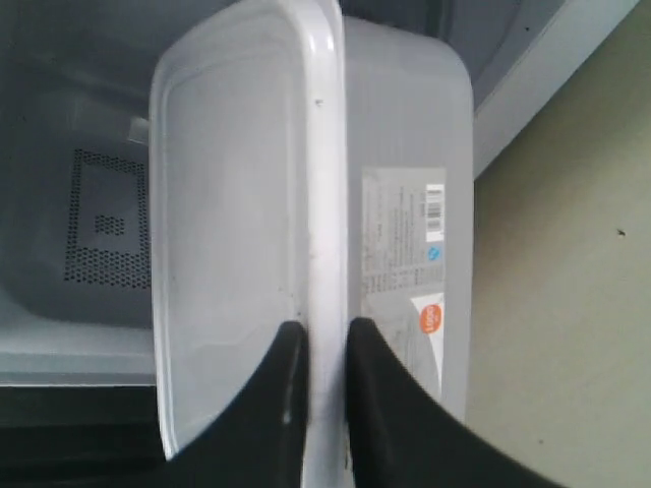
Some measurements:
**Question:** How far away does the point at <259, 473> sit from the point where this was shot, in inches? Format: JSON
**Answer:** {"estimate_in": 2.4}

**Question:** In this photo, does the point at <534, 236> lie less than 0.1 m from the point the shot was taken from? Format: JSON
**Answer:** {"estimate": false}

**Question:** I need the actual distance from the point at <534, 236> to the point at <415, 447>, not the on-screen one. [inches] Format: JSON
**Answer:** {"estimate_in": 7.9}

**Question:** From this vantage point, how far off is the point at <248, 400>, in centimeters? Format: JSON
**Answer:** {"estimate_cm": 8.0}

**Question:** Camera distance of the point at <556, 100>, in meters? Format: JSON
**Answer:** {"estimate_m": 0.250}

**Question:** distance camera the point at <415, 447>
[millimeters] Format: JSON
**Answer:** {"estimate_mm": 67}

